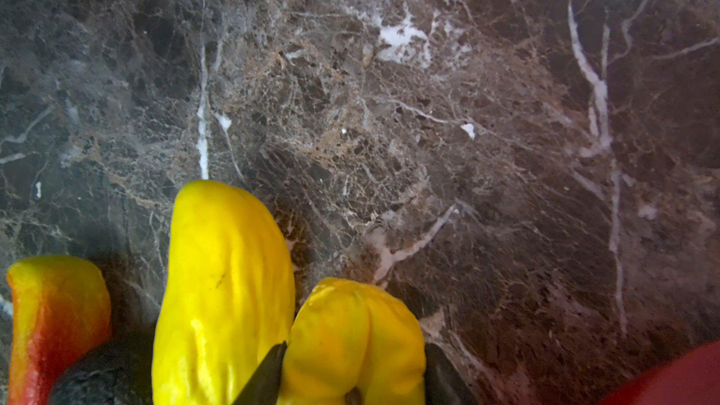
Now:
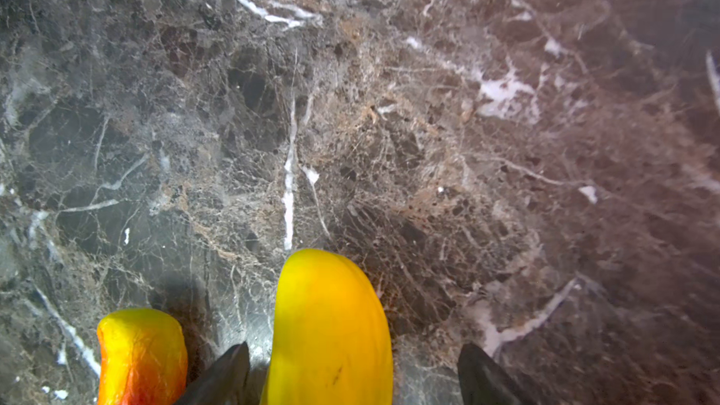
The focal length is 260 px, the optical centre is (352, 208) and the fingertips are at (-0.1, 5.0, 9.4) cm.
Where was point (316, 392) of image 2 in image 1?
[201, 295]
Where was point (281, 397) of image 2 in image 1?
[173, 302]
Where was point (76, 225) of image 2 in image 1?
out of view
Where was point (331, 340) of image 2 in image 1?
[216, 253]
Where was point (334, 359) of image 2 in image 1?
[218, 268]
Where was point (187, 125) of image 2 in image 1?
[93, 73]
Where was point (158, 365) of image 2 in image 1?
[74, 302]
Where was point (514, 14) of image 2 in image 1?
out of view
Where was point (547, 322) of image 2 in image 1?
[431, 243]
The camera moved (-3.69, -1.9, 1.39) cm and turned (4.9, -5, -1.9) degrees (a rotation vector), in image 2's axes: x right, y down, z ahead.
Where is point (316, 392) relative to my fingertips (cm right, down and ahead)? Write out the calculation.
Match in image 1: (201, 295)
Lens distortion: small
Without the rotation = (201, 295) rotated by (-4.9, 5, 1.9) degrees = (223, 311)
Shift in x = 223 - 316 = -93 px
Pixels from centre = 223 - 352 = -129 px
Depth = (focal length * move right - pixels from centre * move ahead) / shift = (260 * (-3.69) - (-129) * 1.39) / (-93) = (-959.4 - (-179.31)) / (-93) = -780.09 / (-93) = 8.4 cm
Right of the camera: about -1.2 cm
Down from the camera: about 5.6 cm
From the fingertips = (right, down, depth) - fingertips = (-1.2, 5.6, 8.4) - (-0.1, 5.0, 9.4) = (-1.1, 0.6, -1.0) cm
Between the fingers? yes
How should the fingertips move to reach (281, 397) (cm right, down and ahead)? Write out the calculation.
Match in image 1: (173, 302)
Lens distortion: small
Without the rotation = (173, 302) rotated by (-4.9, 5, 1.9) degrees = (196, 316)
Shift in x = 196 - 281 = -85 px
Pixels from centre = 196 - 352 = -156 px
Depth = (focal length * move right - pixels from centre * move ahead) / shift = (260 * (-3.69) - (-156) * 1.39) / (-85) = (-959.4 - (-216.84)) / (-85) = -742.56 / (-85) = 8.7 cm
Right of the camera: about -2.4 cm
Down from the camera: about 6.0 cm
From the fingertips = (right, down, depth) - fingertips = (-2.4, 6.0, 8.7) - (-0.1, 5.0, 9.4) = (-2.3, 1.0, -0.7) cm
Between the fingers? maybe
